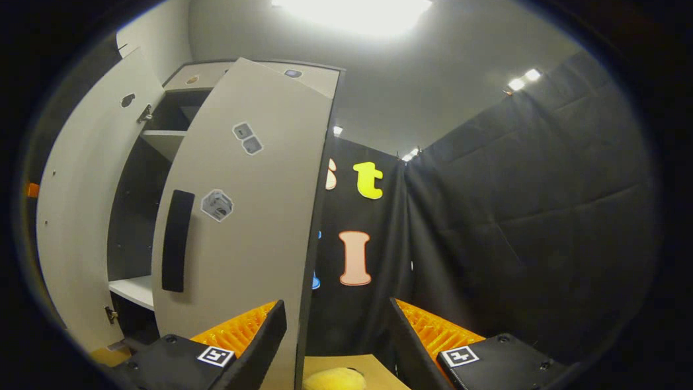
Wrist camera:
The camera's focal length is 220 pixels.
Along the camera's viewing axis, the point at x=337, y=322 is 83 cm out.
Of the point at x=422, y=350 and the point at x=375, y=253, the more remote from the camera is the point at x=375, y=253.
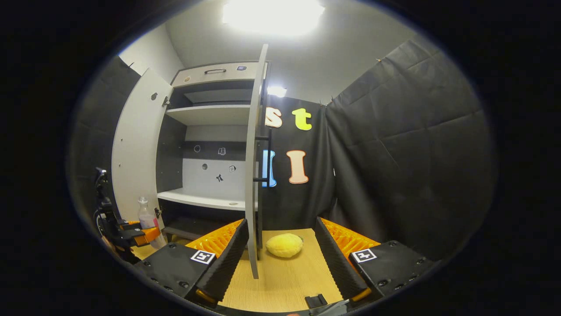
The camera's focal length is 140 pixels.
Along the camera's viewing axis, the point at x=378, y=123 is 64 cm out.
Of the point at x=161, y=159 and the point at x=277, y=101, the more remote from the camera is the point at x=277, y=101.
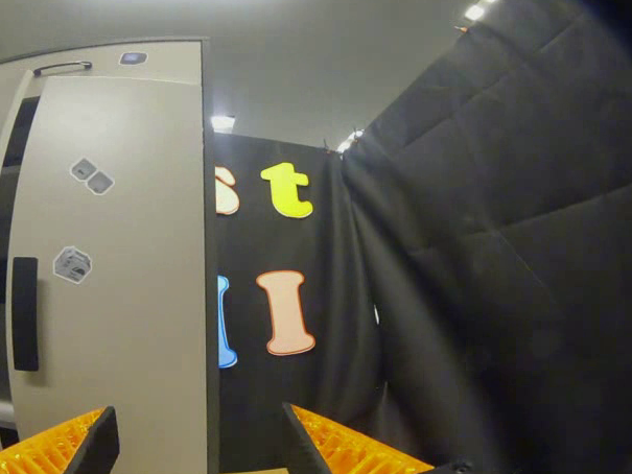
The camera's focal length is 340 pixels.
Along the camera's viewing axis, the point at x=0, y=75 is 34 cm out.
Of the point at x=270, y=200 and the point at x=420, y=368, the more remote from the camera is the point at x=270, y=200.
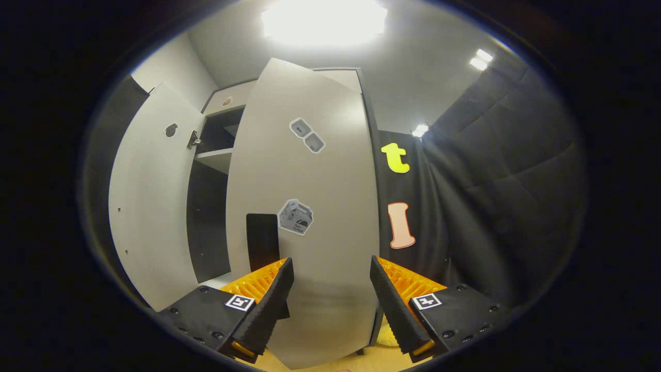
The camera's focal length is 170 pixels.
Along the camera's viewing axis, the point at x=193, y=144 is 34 cm out.
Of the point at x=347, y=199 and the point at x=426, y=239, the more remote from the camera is the point at x=426, y=239.
